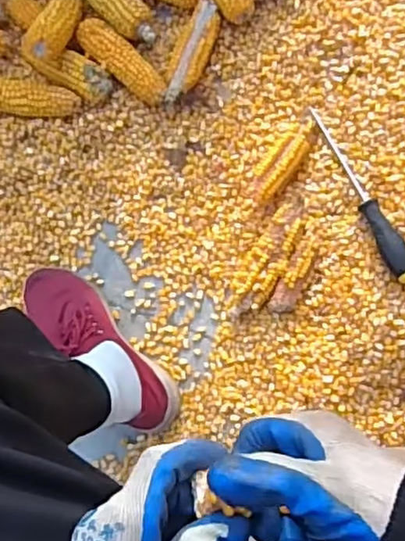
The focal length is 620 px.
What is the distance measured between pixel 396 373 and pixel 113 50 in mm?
546

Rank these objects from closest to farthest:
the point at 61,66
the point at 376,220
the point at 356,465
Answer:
the point at 356,465, the point at 376,220, the point at 61,66

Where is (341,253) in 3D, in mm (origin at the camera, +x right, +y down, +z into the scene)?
(171, -21, 759)

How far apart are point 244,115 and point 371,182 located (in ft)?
0.631

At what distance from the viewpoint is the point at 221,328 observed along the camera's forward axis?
808mm

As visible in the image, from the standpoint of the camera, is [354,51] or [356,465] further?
[354,51]

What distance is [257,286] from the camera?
76.5 centimetres

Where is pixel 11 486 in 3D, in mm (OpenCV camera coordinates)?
(-121, 136, 395)

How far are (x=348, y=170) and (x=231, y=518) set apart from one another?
0.529m

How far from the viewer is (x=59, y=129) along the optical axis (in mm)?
827

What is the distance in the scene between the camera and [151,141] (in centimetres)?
84.0

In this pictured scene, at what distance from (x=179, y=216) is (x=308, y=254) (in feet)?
0.602

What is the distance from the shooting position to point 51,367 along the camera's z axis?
56.6 cm

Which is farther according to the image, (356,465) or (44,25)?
(44,25)

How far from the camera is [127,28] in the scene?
2.695 ft

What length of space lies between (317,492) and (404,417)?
1.601 feet

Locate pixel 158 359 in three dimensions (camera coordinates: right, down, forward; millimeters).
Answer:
(-58, 115, 812)

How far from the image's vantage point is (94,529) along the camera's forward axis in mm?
312

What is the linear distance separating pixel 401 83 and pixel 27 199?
19.73 inches

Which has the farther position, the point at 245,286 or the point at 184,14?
the point at 184,14

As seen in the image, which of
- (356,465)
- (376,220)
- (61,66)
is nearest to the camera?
(356,465)

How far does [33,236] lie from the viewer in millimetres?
832

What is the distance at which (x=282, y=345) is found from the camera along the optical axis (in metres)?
0.778
